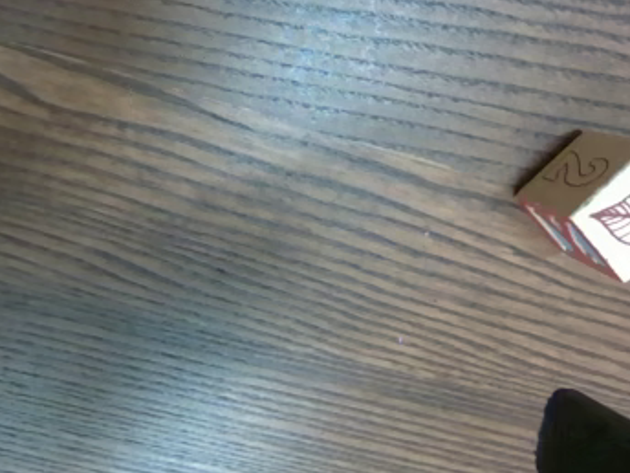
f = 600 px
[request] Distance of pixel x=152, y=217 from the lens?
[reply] approx. 18.1 centimetres
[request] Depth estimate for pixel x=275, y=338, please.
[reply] approx. 20.2 centimetres
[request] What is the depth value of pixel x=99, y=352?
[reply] approx. 19.0 centimetres
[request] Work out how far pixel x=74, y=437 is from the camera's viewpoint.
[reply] approx. 19.6 centimetres
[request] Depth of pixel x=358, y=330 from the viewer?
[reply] approx. 20.8 centimetres
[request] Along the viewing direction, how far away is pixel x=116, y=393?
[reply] approx. 19.5 centimetres
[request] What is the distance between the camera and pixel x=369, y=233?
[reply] approx. 19.9 centimetres
